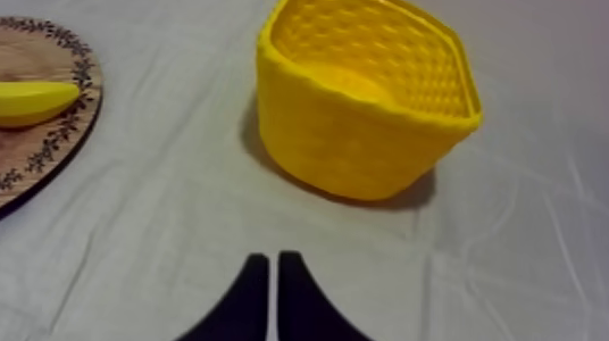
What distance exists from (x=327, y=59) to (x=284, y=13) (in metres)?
0.129

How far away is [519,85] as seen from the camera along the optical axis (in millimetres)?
622

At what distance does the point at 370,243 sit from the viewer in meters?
0.339

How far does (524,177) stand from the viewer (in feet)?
1.527

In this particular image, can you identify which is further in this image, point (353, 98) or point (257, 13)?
point (257, 13)

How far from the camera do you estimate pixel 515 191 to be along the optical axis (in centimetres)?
44.3

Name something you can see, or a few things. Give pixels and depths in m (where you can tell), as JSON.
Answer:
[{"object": "banana", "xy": [13, 98], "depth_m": 0.289}, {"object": "board", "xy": [46, 142], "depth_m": 0.303}, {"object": "basket", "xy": [363, 91]}]

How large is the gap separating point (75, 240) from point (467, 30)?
1.866 feet

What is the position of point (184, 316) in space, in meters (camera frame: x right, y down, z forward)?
(-0.074, 0.090, 0.256)

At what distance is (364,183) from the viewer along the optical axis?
34.1cm

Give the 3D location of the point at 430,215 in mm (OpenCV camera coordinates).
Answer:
(111, 39, 379)

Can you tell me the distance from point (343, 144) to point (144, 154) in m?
0.156

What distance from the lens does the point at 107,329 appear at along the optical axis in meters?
0.234

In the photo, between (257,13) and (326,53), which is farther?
(257,13)

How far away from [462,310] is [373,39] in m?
0.295

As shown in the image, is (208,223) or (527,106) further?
(527,106)

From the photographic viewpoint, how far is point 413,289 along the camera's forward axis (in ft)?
1.049

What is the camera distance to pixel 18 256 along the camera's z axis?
0.244 meters
